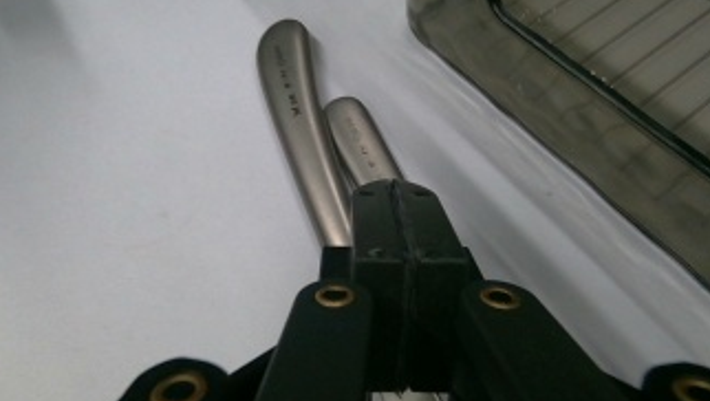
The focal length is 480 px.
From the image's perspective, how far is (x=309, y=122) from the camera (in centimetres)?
13.7

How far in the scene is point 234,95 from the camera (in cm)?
15.0

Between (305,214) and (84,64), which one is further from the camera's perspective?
(84,64)

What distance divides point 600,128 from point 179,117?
118 mm

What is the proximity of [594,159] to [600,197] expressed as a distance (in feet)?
0.043

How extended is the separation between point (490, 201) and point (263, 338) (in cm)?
6.7

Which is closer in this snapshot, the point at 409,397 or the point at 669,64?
the point at 409,397

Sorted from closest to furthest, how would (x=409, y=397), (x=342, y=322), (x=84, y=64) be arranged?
(x=342, y=322), (x=409, y=397), (x=84, y=64)

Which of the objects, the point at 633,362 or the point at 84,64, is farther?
the point at 84,64

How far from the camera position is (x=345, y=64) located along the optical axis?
0.498 ft

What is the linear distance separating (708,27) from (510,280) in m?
0.103

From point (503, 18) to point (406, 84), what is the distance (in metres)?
0.039

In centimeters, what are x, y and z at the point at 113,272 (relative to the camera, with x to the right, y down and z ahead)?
(-6.5, 1.9, 12.8)

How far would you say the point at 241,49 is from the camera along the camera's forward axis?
0.522 ft

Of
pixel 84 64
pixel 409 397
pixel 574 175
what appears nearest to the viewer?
pixel 409 397

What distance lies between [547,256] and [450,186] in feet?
0.097

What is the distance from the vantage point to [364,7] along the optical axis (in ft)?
0.530

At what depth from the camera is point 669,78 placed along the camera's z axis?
5.40 inches

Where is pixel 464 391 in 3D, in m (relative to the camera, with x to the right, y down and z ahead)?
(0.015, 0.027, 0.069)

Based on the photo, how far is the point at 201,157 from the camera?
142mm

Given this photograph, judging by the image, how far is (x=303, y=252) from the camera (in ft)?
0.410

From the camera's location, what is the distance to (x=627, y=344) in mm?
108

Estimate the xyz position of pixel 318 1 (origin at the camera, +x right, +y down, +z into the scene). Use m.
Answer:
(-0.013, -0.070, 0.165)
